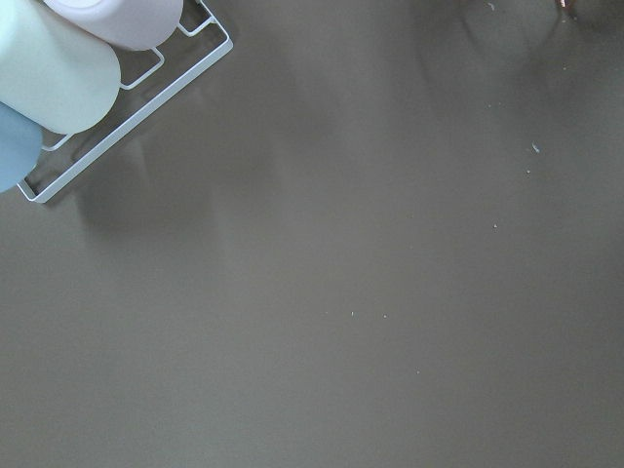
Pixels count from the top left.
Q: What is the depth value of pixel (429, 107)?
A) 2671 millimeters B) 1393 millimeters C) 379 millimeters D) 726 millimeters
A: C)
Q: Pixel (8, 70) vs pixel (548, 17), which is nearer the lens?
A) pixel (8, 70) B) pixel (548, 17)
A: A)
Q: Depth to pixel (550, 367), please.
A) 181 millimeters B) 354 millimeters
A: B)
